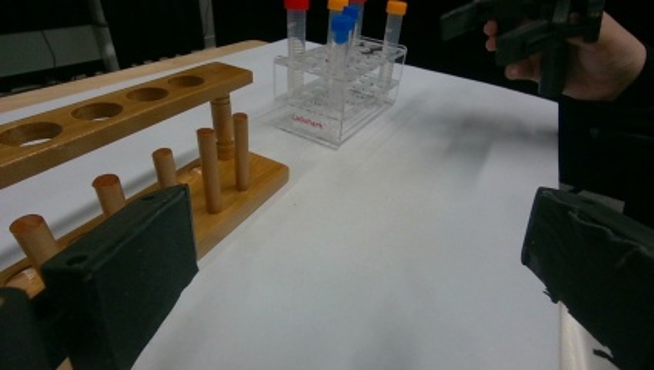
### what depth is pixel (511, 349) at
approx. 176 mm

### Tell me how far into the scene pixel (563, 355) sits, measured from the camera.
approx. 175 mm

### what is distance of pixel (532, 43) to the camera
approx. 265 mm

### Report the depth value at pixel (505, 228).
approx. 255 mm

